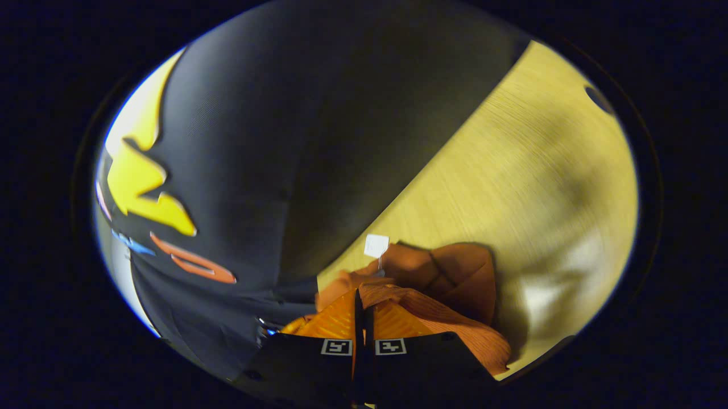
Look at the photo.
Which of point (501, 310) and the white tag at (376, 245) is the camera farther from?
white tag at (376, 245)

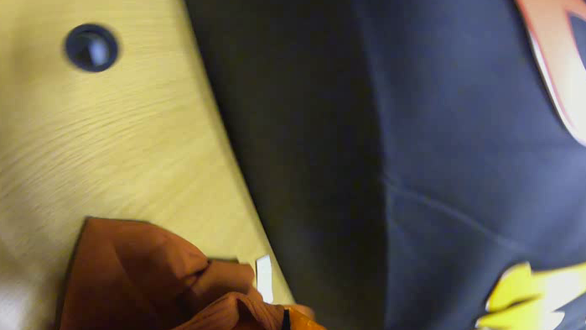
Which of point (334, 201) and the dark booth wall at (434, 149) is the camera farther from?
point (334, 201)

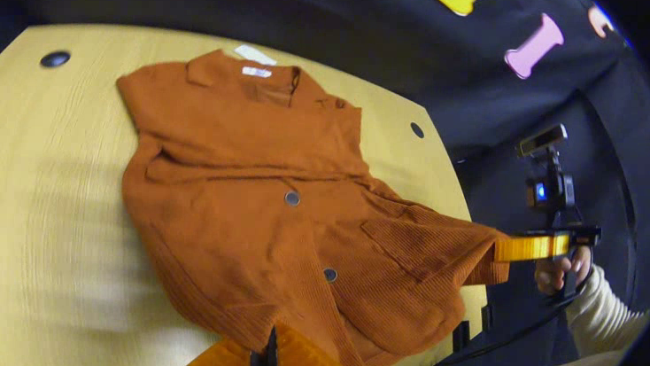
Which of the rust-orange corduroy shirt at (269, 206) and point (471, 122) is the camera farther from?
point (471, 122)

